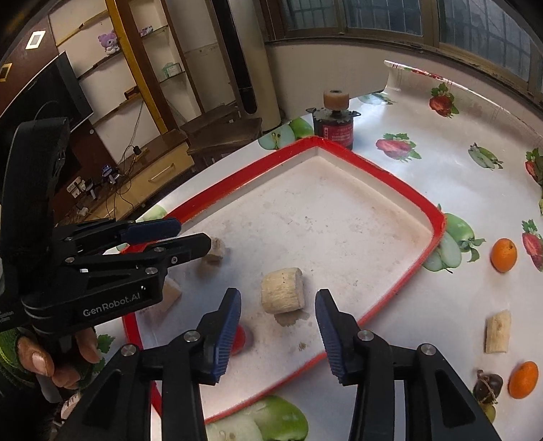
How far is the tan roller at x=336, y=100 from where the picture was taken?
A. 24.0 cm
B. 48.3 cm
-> A
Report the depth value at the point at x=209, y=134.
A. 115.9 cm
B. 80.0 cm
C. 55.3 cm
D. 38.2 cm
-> A
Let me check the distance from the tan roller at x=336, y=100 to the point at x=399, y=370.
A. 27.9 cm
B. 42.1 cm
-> A
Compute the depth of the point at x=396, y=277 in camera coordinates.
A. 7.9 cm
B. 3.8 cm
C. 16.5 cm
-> C
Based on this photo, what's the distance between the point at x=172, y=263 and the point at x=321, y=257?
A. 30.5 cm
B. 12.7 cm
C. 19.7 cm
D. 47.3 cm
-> B
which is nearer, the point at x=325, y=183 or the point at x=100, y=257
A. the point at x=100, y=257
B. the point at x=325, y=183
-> A
